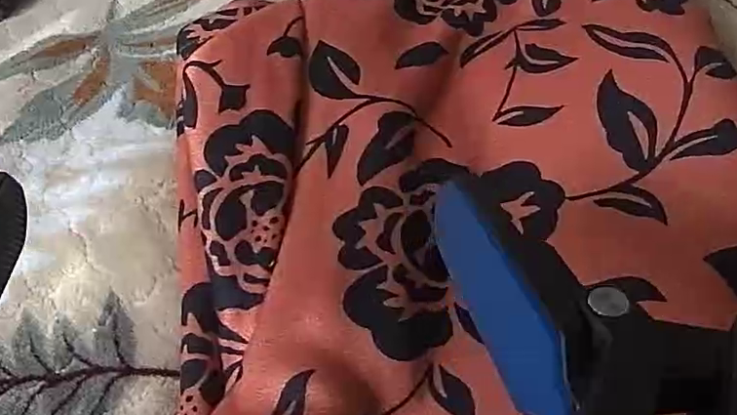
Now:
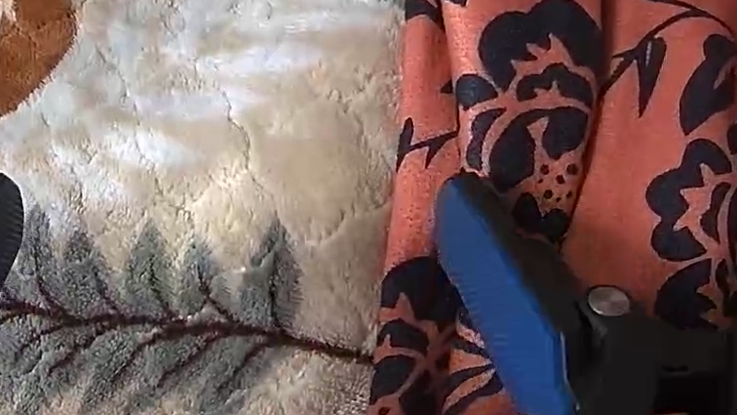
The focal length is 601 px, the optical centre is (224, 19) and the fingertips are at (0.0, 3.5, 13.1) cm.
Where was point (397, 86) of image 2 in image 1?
[179, 186]
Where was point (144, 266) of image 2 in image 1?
[26, 341]
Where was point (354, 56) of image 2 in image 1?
[150, 171]
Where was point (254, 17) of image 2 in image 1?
[81, 155]
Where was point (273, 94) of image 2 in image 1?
[98, 206]
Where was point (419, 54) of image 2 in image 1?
[184, 161]
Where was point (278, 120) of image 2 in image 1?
[103, 223]
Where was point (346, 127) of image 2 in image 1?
[149, 220]
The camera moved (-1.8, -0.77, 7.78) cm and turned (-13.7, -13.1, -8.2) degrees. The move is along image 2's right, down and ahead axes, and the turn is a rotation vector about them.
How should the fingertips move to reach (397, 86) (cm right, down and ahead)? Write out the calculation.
In image 1: (179, 186)
Lens distortion: too large to triangulate
Depth ~ 17.2 cm
Right of the camera ~ 5.1 cm
Down from the camera ~ 2.0 cm
From the fingertips = (right, down, depth) - fingertips = (5.1, 2.0, 17.2) - (0.0, 3.5, 13.1) = (5.1, -1.5, 4.1) cm
Between the fingers? no
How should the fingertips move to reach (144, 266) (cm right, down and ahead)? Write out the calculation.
In image 1: (26, 341)
Lens distortion: too large to triangulate
Depth ~ 16.7 cm
Right of the camera ~ -2.4 cm
Down from the camera ~ 7.3 cm
From the fingertips = (right, down, depth) - fingertips = (-2.4, 7.3, 16.7) - (0.0, 3.5, 13.1) = (-2.4, 3.8, 3.6) cm
Between the fingers? no
